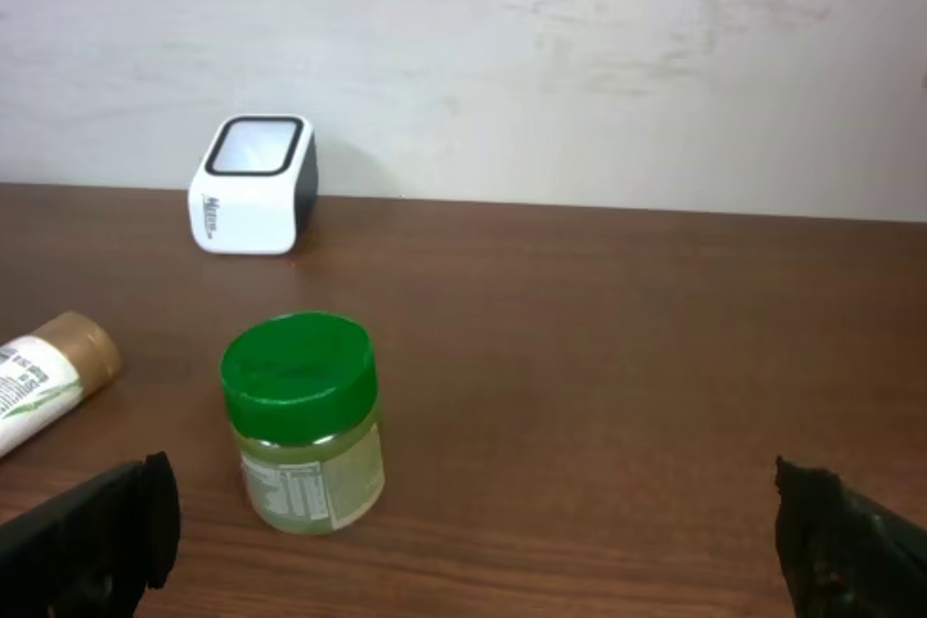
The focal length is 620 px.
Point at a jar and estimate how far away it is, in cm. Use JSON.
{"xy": [300, 378], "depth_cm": 25.5}
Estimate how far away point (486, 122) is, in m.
0.60
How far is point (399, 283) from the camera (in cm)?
49.3
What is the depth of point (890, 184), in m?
0.58
